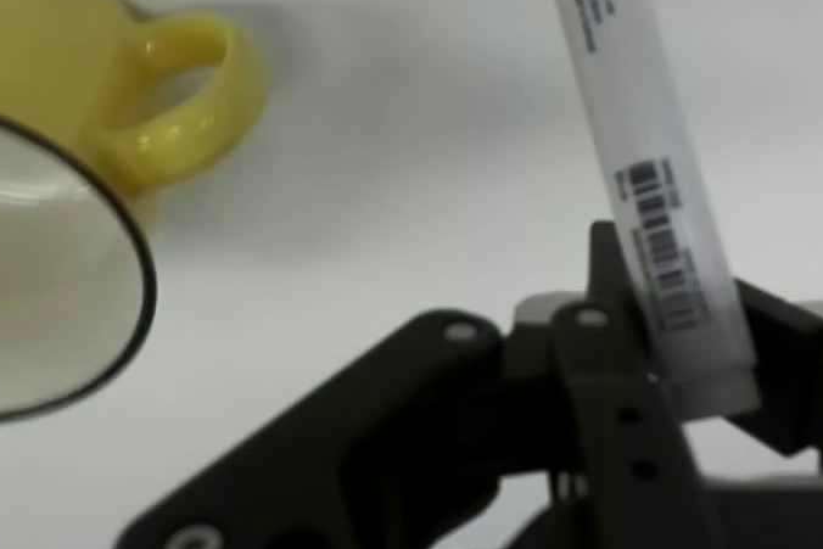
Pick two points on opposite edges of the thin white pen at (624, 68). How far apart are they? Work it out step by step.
True size ~ 1.4 cm
Edges: (577, 83), (666, 57)
Size in pixels = sqrt((666 - 577)**2 + (83 - 57)**2) = 93 px
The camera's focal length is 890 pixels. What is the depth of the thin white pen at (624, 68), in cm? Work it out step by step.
Depth = focal length * true size / size in pixels = 890 * 1.4 / 93 = 13.4 cm
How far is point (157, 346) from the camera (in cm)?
34.1
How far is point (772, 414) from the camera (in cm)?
10.2
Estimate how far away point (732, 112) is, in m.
0.31
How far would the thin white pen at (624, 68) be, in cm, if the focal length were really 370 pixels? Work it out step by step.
Depth = focal length * true size / size in pixels = 370 * 1.4 / 93 = 5.6 cm
